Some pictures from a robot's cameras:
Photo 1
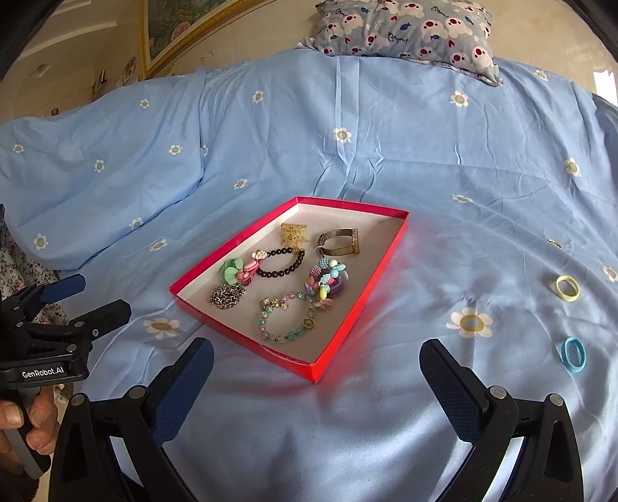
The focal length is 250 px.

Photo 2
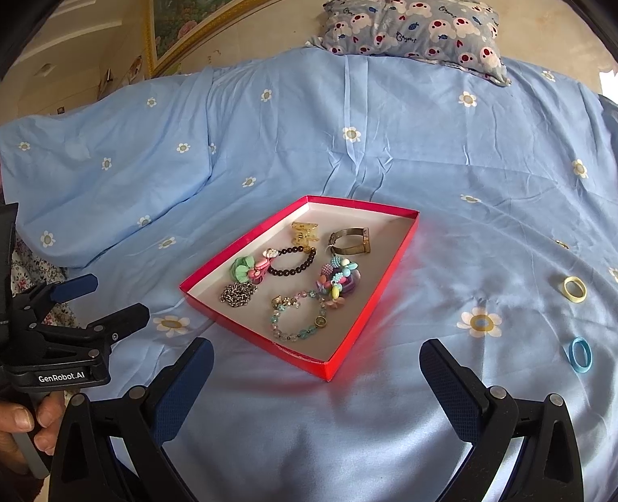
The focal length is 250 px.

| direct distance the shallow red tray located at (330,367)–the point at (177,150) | 0.907 metres |
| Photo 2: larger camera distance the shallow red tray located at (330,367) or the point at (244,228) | the point at (244,228) |
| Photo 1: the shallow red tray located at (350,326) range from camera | 0.206 metres |
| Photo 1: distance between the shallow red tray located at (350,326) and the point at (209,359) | 0.137 metres |
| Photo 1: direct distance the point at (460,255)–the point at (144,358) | 0.383 metres |
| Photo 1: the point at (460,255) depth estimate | 0.277 metres |
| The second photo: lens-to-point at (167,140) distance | 0.748 metres |
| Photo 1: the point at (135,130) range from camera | 0.672 metres |
